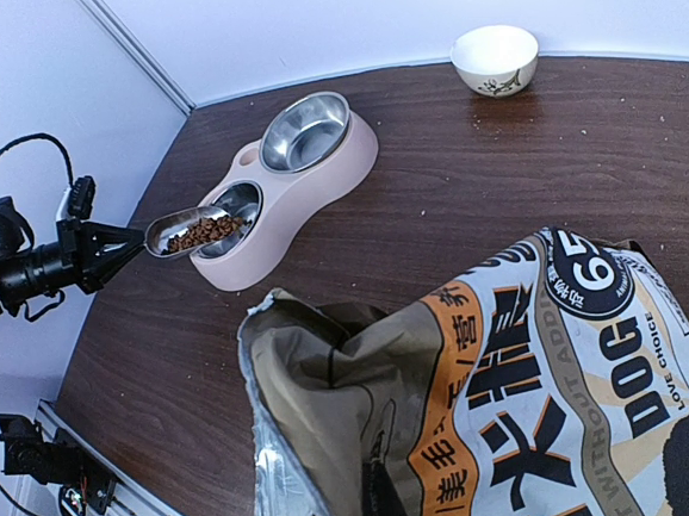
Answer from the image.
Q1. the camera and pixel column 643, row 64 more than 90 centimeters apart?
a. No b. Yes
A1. a.

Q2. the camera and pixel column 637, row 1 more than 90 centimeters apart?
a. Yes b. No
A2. b.

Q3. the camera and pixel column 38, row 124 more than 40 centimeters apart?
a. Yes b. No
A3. a.

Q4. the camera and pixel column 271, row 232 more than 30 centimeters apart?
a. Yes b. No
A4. a.

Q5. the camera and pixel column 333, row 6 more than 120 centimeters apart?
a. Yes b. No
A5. b.

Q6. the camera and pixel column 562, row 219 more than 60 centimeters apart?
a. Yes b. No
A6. b.

